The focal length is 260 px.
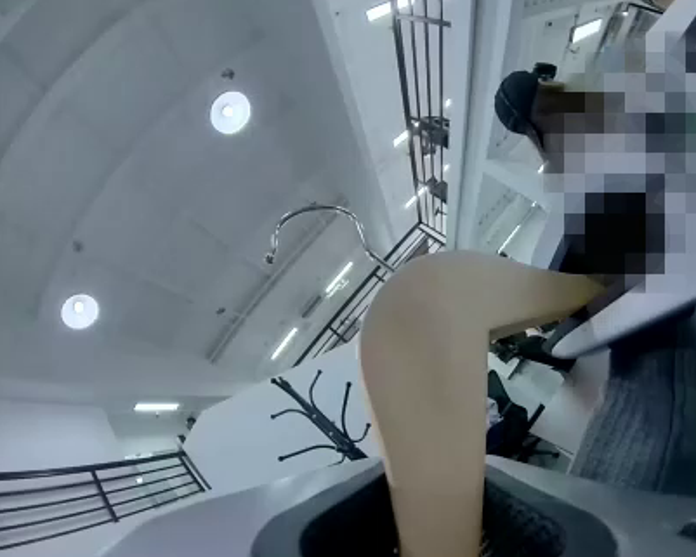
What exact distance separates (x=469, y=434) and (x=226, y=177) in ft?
17.61

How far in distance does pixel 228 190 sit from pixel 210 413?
3652 millimetres

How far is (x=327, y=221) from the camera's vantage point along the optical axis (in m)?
6.75

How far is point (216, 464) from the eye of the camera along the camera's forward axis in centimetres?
306.9

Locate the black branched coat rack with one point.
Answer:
[313,419]

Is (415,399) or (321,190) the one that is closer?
(415,399)

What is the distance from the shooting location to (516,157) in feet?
8.91

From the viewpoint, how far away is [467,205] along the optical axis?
12.464 ft

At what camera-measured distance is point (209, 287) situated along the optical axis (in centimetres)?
549.8

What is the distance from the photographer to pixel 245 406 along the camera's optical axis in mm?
3258

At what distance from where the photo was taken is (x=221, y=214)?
16.224ft

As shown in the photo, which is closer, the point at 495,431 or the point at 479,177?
the point at 495,431

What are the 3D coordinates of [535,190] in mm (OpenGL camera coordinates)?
(1999, 1100, -2435)

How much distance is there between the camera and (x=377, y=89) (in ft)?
13.94

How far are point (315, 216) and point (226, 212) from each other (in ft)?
6.77

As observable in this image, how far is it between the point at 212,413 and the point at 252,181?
3924mm

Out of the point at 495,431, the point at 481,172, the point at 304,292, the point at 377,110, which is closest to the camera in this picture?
the point at 495,431

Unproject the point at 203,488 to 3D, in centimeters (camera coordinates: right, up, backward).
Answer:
(-228.7, -279.6, -300.1)
